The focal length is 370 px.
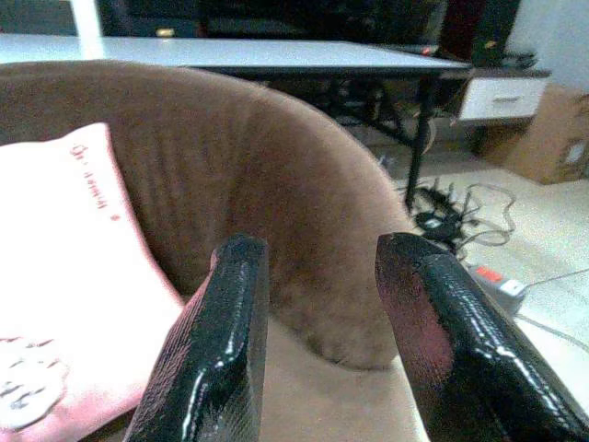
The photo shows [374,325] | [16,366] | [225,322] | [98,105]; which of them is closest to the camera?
[225,322]

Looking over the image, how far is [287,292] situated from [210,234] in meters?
0.160

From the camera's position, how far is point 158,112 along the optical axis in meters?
0.585

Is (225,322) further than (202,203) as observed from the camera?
No

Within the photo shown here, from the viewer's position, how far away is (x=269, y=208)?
550mm

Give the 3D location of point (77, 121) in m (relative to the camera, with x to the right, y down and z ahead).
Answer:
(-0.322, -0.145, 0.559)

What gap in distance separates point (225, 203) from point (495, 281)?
92.8 centimetres

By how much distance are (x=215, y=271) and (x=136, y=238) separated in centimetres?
47.0

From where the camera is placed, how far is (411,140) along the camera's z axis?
110.0 cm

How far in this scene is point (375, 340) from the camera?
49.0cm

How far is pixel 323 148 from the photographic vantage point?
0.538m

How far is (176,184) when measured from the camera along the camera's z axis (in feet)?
1.927

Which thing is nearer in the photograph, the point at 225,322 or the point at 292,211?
the point at 225,322

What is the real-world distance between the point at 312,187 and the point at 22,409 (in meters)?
0.388

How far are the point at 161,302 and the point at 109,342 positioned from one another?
7.6cm

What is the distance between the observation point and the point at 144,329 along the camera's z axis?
0.423 metres

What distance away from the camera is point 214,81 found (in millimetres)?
622

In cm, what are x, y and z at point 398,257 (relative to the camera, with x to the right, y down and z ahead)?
(2.4, 0.9, 8.5)

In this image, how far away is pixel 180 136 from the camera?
0.586 meters

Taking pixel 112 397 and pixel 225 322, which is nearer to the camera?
pixel 225 322

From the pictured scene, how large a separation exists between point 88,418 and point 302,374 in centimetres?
26.1

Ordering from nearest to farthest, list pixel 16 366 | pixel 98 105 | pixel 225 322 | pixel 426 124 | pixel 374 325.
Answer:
pixel 225 322
pixel 16 366
pixel 374 325
pixel 98 105
pixel 426 124

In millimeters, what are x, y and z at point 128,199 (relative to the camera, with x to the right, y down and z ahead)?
(-255, -29, 578)
